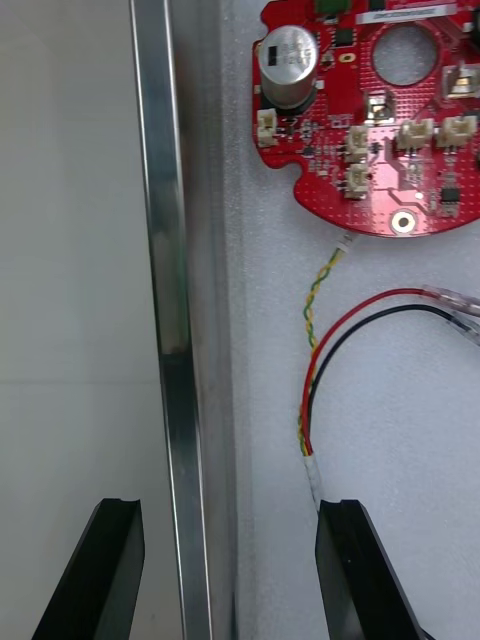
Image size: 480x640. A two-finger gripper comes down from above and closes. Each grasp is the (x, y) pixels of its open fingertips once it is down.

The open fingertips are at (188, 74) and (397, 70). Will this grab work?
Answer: No

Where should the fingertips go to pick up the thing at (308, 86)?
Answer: [[222, 92], [352, 102]]

